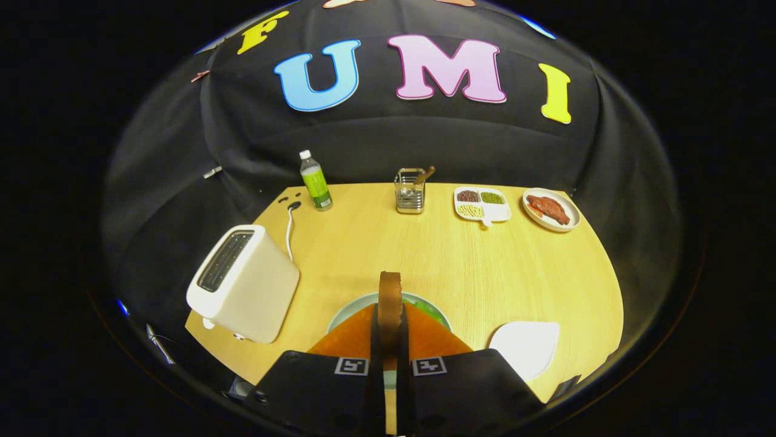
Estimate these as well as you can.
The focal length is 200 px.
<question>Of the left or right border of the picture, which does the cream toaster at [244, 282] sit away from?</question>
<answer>right</answer>
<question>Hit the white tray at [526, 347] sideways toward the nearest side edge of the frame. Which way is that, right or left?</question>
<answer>right</answer>
